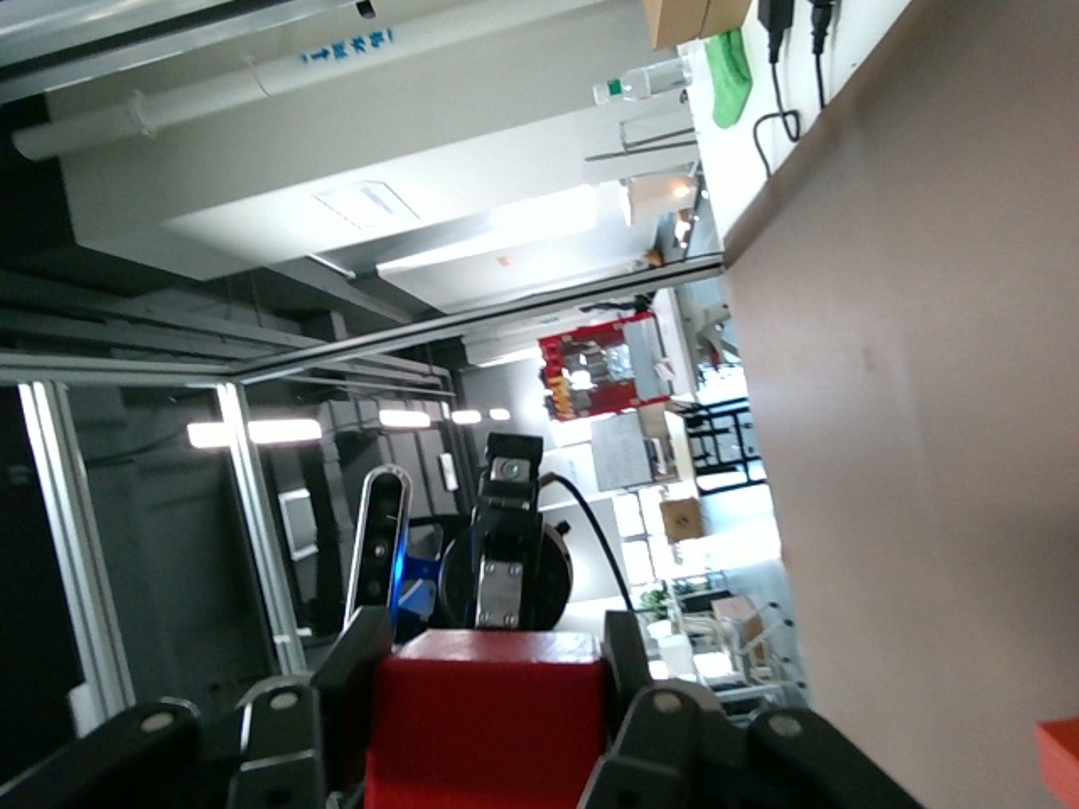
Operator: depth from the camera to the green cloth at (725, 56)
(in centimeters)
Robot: 99.5 centimetres
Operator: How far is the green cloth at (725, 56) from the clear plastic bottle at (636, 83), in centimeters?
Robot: 40.2 centimetres
